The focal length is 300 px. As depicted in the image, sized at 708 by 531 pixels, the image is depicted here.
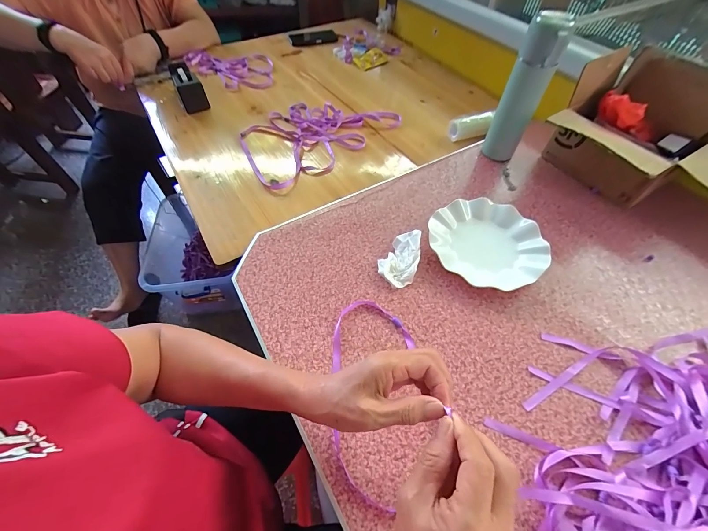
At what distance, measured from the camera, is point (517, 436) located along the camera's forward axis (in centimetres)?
35.6

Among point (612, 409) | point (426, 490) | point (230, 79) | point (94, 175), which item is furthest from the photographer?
point (94, 175)

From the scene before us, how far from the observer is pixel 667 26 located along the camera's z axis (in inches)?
52.17

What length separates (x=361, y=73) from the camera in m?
0.919

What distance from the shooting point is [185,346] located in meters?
0.347

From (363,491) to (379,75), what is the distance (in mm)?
1033

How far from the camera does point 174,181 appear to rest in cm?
136.6

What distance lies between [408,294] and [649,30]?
187.3cm

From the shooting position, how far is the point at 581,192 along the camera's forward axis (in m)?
0.584

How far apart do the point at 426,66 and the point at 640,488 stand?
103.8 centimetres

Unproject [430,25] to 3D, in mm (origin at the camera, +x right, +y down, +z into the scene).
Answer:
(243, -761, 962)

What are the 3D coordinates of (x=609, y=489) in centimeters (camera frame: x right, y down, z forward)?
(26.4, 23.1, 31.3)

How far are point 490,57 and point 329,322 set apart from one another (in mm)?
1097

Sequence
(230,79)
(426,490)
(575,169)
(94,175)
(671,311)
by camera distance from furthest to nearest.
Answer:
(94,175) → (230,79) → (575,169) → (671,311) → (426,490)

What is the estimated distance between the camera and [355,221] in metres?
0.544

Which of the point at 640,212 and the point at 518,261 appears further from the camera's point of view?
the point at 640,212

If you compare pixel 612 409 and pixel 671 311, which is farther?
pixel 671 311

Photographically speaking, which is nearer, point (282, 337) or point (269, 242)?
point (282, 337)

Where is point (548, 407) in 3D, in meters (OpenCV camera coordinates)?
(0.241, 0.175, 0.375)

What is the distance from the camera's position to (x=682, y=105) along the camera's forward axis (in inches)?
20.91

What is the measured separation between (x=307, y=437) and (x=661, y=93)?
2.684 feet

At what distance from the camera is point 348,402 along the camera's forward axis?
0.265 metres

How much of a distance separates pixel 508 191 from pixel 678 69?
33.1 cm
